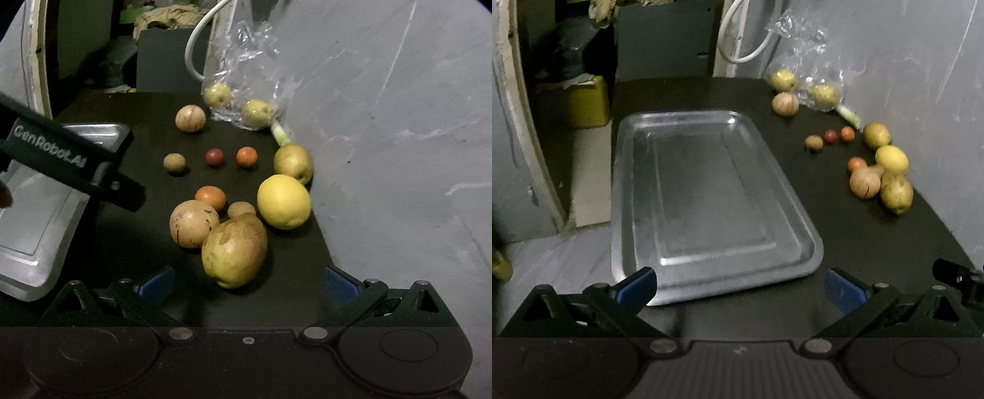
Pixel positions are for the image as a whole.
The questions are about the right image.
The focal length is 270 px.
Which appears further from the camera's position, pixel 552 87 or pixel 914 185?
pixel 552 87

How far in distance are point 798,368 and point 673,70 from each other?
130.6cm

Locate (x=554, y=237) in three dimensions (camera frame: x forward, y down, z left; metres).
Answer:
(1.022, 0.173, 0.868)

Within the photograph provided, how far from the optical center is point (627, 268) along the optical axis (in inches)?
8.40

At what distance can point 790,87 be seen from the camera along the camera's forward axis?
1.786 feet

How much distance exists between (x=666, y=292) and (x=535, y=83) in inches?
70.53

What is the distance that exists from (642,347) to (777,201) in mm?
277

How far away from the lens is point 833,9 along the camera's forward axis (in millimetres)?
491

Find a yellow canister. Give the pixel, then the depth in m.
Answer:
(588, 102), 1.435 m

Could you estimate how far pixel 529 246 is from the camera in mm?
952

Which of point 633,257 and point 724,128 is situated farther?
point 724,128

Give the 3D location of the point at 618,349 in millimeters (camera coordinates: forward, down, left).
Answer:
(52, 37, 30)

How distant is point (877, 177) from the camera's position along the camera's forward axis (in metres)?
0.341

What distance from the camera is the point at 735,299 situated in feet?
0.738

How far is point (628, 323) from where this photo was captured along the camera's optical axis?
0.071m

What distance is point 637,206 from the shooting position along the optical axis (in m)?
0.278

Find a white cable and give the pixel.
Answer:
[741, 60]

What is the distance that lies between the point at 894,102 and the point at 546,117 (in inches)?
74.73

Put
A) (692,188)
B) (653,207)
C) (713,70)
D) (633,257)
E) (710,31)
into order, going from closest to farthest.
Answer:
(633,257) < (653,207) < (692,188) < (713,70) < (710,31)

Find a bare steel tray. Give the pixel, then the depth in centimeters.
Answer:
[703,186], 31.8 centimeters
